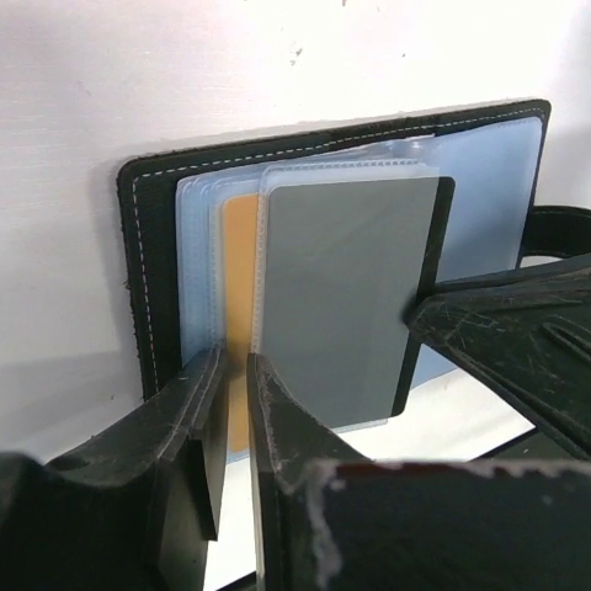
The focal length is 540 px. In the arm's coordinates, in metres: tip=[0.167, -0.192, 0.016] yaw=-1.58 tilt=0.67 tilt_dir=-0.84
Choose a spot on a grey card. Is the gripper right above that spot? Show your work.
Grey card: pixel (345, 297)
Going straight down, the gripper lands at: (232, 358)
Offset right in the image ≈ 0.035 m
Offset up in the image ≈ 0.013 m
Image right, in the arm's axes = (cos(yaw), sin(yaw)) = (cos(-1.58), sin(-1.58)) = (-0.009, -1.000)
Image up, in the arm's axes = (-sin(yaw), cos(yaw)) = (1.000, -0.009)
Move = offset right × image right + offset up × image up = 0.035 × (-0.009, -1.000) + 0.013 × (1.000, -0.009) = (0.013, -0.035) m
Goal = tip + move = (0.167, -0.192) + (0.013, -0.035) = (0.180, -0.227) m
Distance to move = √(0.013² + (-0.035)²) = 0.037 m
Lined up (within 0.02 m)? 0.037 ≥ 0.02, so no
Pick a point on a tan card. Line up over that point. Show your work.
Tan card: pixel (240, 246)
Going straight down, the gripper lands at: (232, 358)
Offset right in the image ≈ 0.003 m
Offset up in the image ≈ 0.033 m
Image right, in the arm's axes = (cos(yaw), sin(yaw)) = (cos(-1.58), sin(-1.58)) = (-0.009, -1.000)
Image up, in the arm's axes = (-sin(yaw), cos(yaw)) = (1.000, -0.009)
Move = offset right × image right + offset up × image up = 0.003 × (-0.009, -1.000) + 0.033 × (1.000, -0.009) = (0.033, -0.003) m
Goal = tip + move = (0.167, -0.192) + (0.033, -0.003) = (0.200, -0.195) m
Distance to move = √(0.033² + (-0.003)²) = 0.033 m
Lined up already (within 0.02 m)? 0.033 ≥ 0.02, so no
